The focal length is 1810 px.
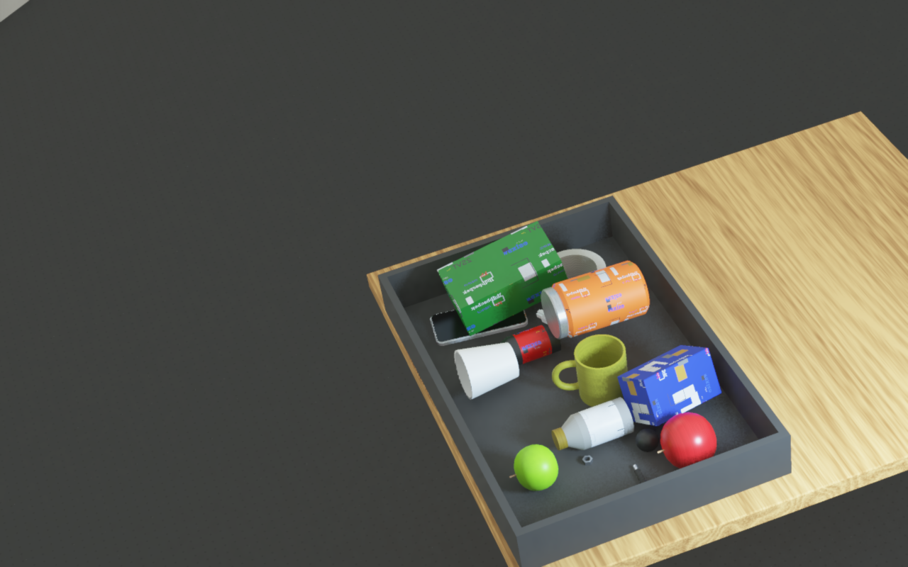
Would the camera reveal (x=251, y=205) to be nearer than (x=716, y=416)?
No

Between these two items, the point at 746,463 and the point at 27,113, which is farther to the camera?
the point at 27,113

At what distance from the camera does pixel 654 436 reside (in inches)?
99.62

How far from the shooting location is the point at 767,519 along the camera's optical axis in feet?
8.071

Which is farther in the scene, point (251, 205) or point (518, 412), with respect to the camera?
point (251, 205)

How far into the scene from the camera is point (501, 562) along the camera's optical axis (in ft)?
11.145

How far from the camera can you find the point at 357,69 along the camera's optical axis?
15.555 feet

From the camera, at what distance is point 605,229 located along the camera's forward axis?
290.5 cm

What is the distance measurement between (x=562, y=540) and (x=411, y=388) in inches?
55.65

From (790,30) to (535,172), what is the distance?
82.1 cm

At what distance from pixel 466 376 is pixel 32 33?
2845 millimetres

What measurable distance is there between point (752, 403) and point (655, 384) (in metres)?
0.136

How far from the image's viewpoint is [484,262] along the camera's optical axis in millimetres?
2755

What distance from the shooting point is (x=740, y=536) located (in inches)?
132.46

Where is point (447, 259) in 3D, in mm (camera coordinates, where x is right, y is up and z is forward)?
(-9, 37, 2830)

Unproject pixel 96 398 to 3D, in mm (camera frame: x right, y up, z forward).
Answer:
(-774, -249, 3905)

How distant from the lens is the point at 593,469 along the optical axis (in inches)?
99.90
